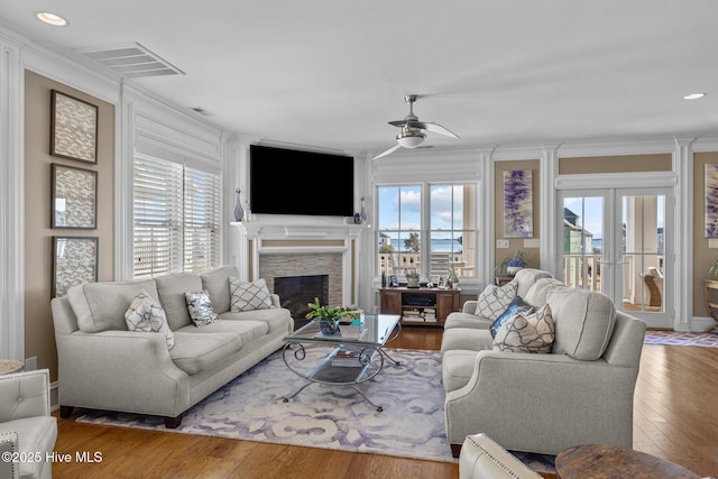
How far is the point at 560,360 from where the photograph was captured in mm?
2389

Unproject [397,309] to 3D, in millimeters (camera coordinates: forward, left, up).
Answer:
(6332, -556, -1000)

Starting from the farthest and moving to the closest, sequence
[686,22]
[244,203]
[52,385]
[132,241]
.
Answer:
1. [244,203]
2. [132,241]
3. [52,385]
4. [686,22]

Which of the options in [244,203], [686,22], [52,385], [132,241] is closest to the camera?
[686,22]

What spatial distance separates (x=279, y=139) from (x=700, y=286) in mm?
5975

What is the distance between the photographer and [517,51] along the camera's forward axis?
314cm

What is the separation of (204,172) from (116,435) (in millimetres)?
3232

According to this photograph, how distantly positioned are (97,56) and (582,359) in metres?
3.84

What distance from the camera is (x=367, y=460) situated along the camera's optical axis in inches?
97.9

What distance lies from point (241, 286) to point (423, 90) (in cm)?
273

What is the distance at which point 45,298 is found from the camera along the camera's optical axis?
3.18 meters

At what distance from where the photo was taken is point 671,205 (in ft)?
19.5

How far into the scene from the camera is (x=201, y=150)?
5188mm

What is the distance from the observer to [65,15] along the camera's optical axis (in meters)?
2.67

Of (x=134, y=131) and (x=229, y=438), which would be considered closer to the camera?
(x=229, y=438)

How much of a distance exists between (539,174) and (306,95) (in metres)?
3.76

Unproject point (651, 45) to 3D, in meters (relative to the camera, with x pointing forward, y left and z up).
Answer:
(3.04, -2.02, 1.34)

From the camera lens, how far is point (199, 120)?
5039 millimetres

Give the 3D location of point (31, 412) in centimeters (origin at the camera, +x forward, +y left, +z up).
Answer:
(210, 156, -82)

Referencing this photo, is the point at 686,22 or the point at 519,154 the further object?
the point at 519,154

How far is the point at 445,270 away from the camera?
671 cm

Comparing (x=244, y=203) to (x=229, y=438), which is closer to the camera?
(x=229, y=438)

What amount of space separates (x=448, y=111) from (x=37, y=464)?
4.29m
